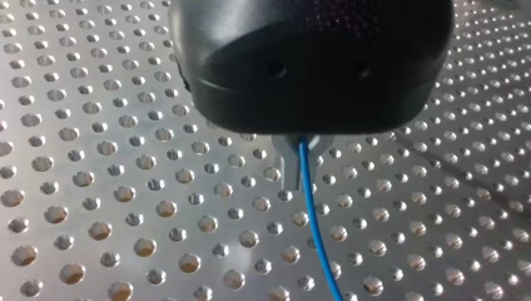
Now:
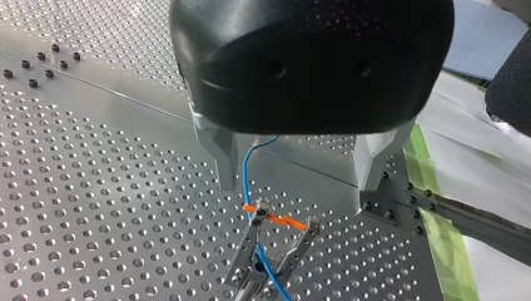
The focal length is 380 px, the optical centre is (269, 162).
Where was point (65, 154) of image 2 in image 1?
out of view
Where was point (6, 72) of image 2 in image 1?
out of view
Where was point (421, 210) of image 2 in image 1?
out of view
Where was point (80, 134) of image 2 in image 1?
out of view
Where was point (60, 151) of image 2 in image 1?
out of view
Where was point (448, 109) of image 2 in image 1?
out of view
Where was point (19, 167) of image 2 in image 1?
out of view
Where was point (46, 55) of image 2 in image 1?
out of view
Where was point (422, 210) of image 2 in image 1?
out of view
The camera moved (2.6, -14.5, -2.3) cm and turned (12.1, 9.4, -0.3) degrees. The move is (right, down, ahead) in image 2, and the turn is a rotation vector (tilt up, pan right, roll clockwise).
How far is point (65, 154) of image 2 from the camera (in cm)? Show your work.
In image 1: out of view, so can't triangulate
Depth by eye ≈ 38.2 cm
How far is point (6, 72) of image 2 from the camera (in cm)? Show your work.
In image 1: out of view, so can't triangulate
Depth by eye ≈ 44.4 cm
